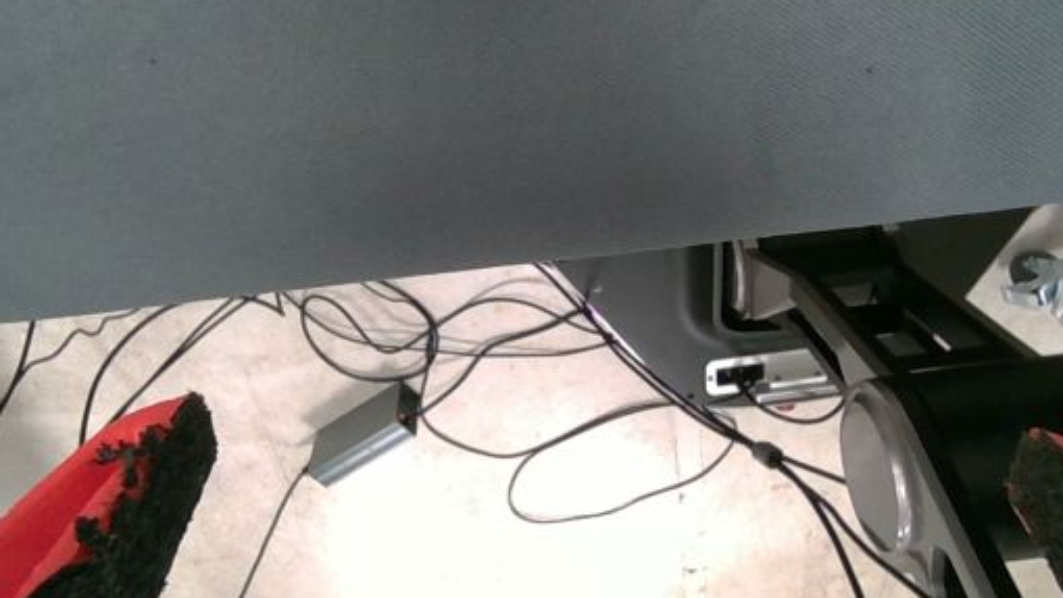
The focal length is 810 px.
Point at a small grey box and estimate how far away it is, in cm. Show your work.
Pixel: (382, 421)
Endpoints: (309, 469), (418, 400)
Apparent size = √((418 − 309)² + (469 − 400)²) = 129 px
Actual size ≈ 22.1 cm
Depth = focal length × actual size ÷ apparent size = 810 × 22.1 ÷ 129 = 138.8 cm
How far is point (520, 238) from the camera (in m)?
0.203
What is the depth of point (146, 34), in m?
0.169
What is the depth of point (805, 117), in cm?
19.1
